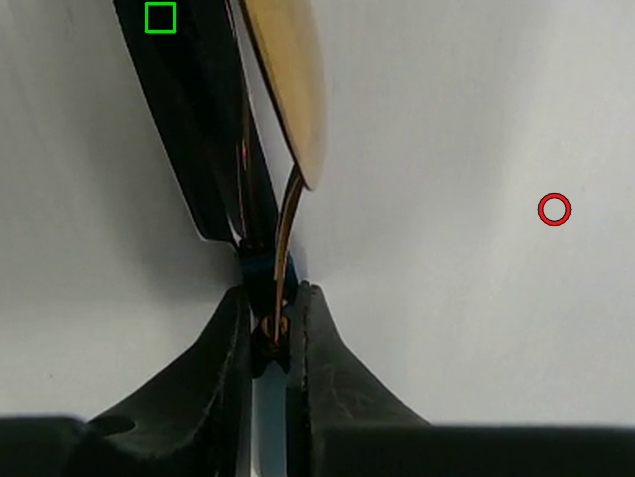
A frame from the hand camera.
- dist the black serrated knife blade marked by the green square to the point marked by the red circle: 102 millimeters.
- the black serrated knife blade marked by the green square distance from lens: 90 millimeters.
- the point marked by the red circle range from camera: 152 millimeters.
